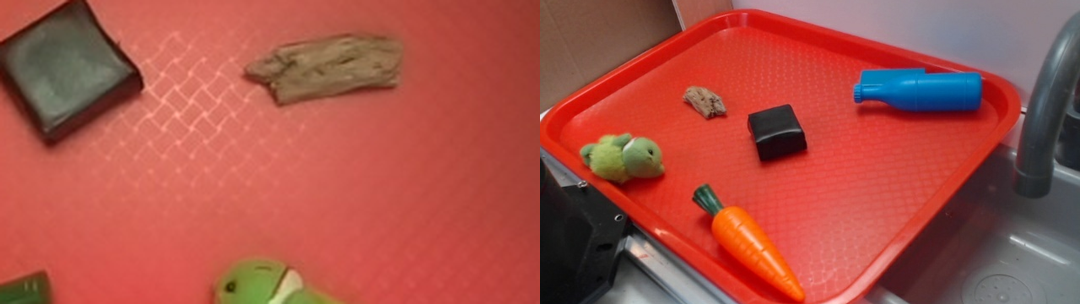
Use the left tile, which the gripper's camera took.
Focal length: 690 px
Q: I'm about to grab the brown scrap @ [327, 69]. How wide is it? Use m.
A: Around 0.024m
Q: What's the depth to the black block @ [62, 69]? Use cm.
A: Around 26.8cm
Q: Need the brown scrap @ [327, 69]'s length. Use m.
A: Around 0.065m
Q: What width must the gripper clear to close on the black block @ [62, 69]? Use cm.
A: Around 4.5cm
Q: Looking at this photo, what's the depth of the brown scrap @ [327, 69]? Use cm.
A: Around 28.2cm
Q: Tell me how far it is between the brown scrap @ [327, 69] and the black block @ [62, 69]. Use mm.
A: Around 109mm
